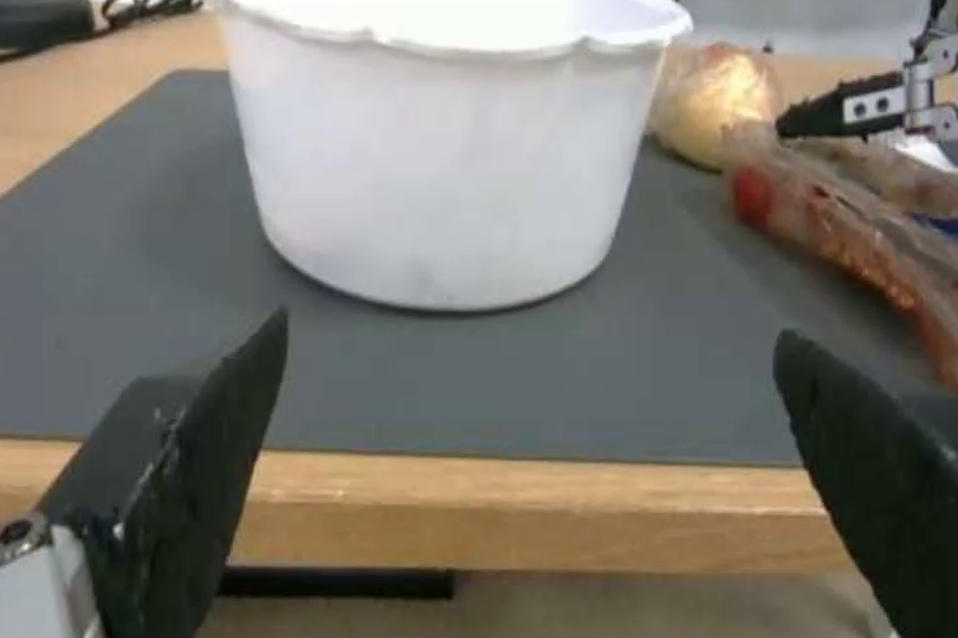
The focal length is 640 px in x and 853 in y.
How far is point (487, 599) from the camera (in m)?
1.135
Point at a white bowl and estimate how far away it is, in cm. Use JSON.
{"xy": [443, 107], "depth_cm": 23.0}
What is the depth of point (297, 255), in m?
0.283
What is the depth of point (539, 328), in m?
0.280
